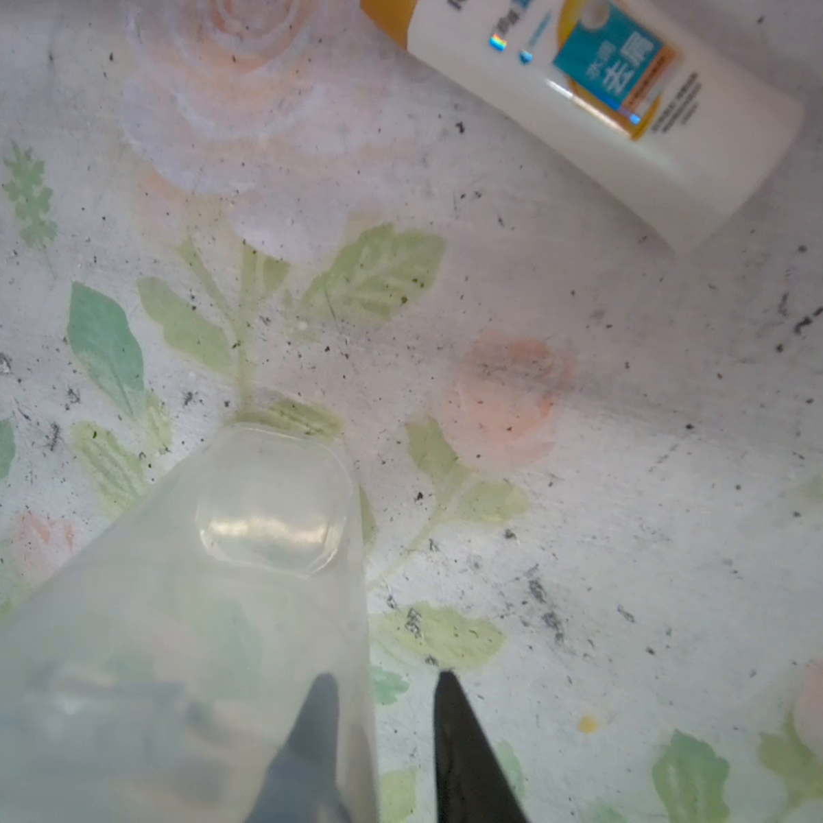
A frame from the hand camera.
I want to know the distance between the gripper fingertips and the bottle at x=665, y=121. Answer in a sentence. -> The bottle at x=665, y=121 lies roughly 0.146 meters from the fingertips.
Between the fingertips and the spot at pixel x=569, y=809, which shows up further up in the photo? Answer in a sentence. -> In the photo, the fingertips appear further up.
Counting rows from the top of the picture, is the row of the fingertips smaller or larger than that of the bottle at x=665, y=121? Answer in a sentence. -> The row number is larger for the fingertips.
